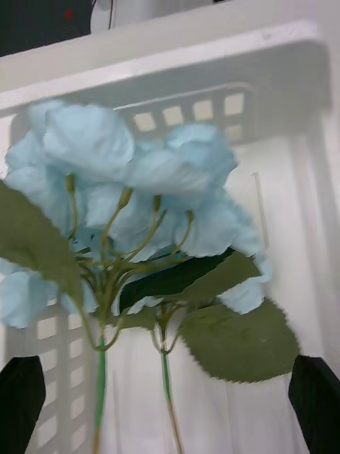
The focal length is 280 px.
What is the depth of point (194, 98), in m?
0.217
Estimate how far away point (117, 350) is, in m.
0.273
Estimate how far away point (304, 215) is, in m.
0.256
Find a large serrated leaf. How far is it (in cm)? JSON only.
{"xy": [263, 342], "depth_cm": 24.0}
